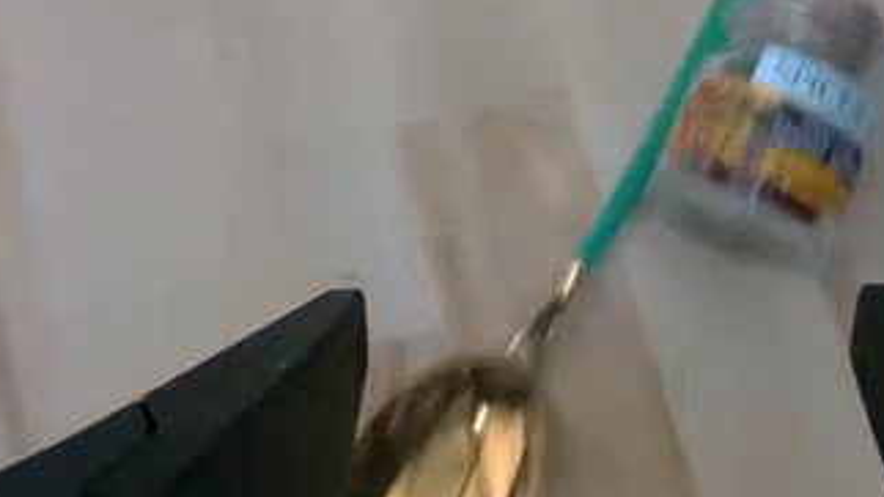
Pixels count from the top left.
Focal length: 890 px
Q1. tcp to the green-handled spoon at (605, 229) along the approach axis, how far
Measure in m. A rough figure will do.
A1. 0.10

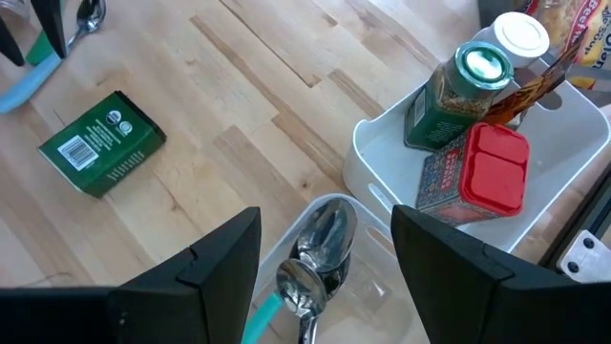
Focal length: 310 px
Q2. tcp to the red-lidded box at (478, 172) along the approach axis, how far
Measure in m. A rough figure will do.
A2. 0.11

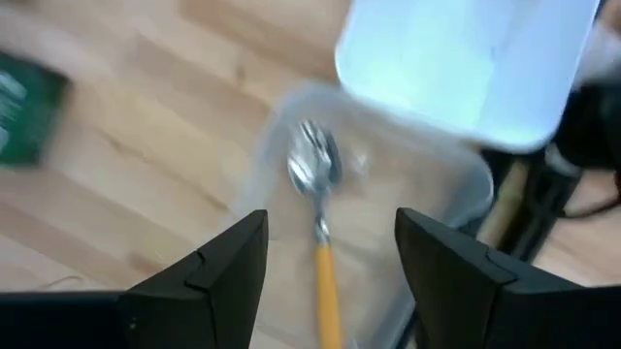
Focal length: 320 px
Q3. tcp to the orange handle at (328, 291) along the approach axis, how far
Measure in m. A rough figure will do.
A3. 0.11

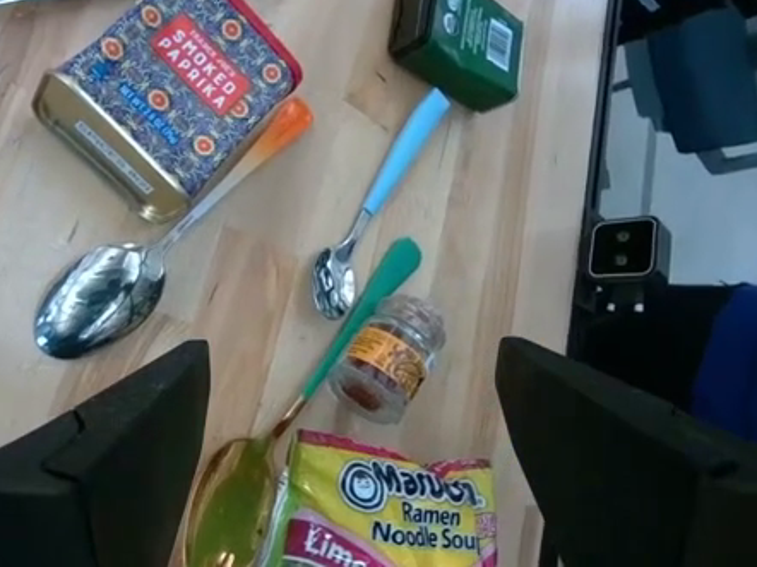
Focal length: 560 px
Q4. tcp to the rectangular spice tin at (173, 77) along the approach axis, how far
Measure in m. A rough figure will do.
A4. 0.12

